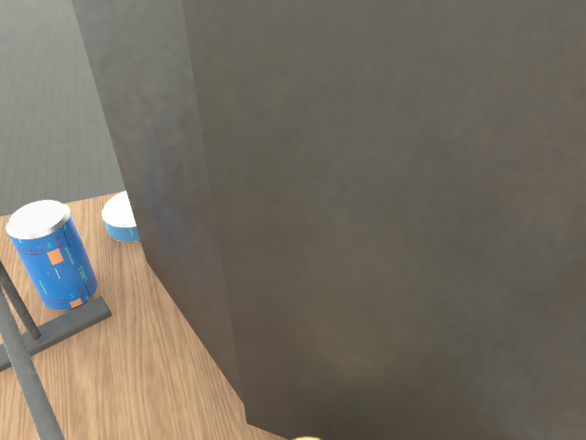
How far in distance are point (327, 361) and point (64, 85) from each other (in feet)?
8.69

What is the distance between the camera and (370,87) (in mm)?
227

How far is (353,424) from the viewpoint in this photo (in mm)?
411

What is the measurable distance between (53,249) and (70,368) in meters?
0.13

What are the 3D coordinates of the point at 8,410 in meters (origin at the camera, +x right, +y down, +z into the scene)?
(-0.286, 0.191, 0.505)

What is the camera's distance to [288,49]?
23.1 cm

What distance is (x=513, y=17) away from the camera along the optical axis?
0.617 feet

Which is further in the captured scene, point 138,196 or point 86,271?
point 86,271

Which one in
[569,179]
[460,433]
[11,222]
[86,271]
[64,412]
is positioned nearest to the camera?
[569,179]

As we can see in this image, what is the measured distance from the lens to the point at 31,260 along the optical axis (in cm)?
54.6

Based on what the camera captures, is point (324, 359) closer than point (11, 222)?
Yes

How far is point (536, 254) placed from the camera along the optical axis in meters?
0.25

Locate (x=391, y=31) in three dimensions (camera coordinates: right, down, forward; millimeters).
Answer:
(41, -78, 208)

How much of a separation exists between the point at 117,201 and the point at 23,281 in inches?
6.25

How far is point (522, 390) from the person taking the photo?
0.31m

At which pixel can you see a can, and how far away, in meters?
[53, 254], 0.547 meters

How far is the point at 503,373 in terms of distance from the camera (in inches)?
12.09

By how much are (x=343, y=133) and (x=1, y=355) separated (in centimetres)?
48.8
